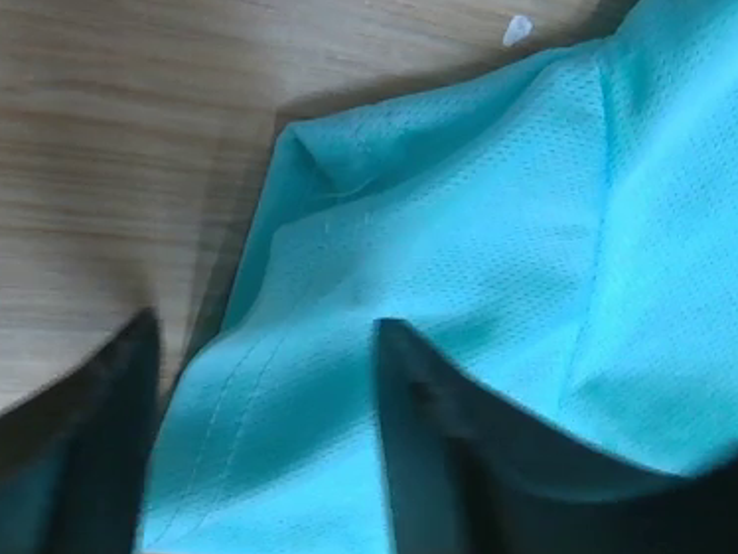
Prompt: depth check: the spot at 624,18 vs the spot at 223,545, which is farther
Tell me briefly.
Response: The spot at 223,545 is deeper.

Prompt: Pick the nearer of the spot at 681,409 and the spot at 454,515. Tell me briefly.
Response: Looks like the spot at 454,515.

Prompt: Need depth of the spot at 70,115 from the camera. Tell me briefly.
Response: Depth: 11.6 cm.

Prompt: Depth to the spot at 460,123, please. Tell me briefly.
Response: Roughly 13.8 cm.

